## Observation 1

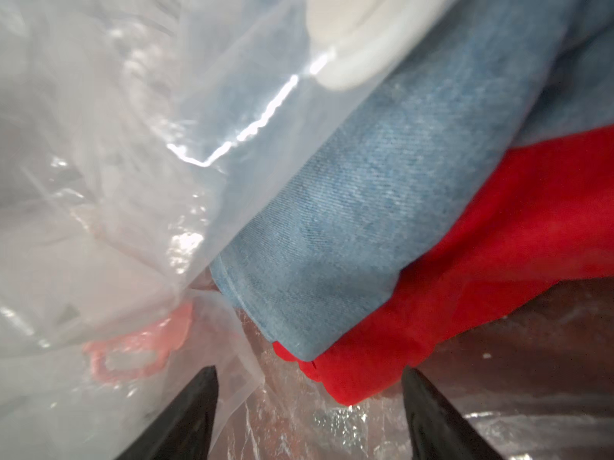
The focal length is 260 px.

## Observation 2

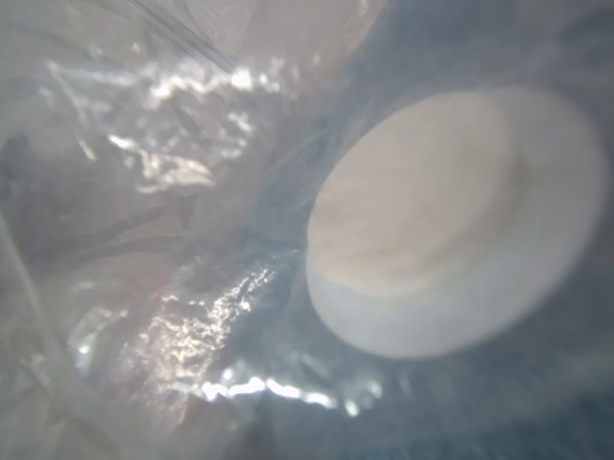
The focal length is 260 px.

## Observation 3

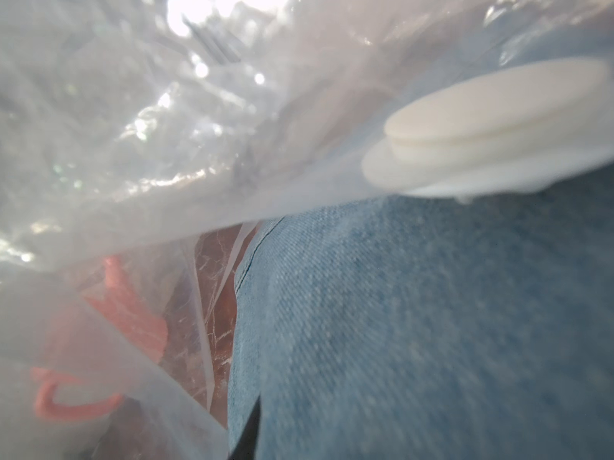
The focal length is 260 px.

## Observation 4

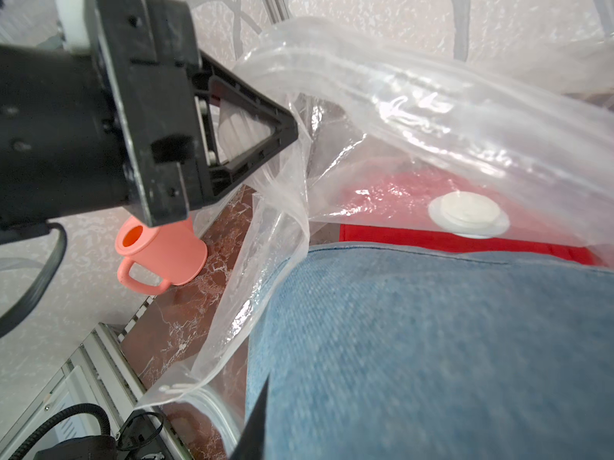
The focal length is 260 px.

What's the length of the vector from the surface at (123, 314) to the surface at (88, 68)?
They're about 588 millimetres apart.
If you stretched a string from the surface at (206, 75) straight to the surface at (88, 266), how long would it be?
It comes to 521 millimetres.
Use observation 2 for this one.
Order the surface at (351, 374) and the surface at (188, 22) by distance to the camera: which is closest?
The surface at (351, 374) is closest.
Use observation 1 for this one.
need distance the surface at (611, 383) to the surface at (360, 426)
122 millimetres or so.
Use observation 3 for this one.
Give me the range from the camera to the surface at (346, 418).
Close to 62 millimetres.
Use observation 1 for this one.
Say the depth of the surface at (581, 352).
About 103 millimetres from the camera.
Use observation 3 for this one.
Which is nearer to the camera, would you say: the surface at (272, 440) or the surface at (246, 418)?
The surface at (272, 440).
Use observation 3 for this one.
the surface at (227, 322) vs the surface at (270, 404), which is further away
Looks like the surface at (227, 322).
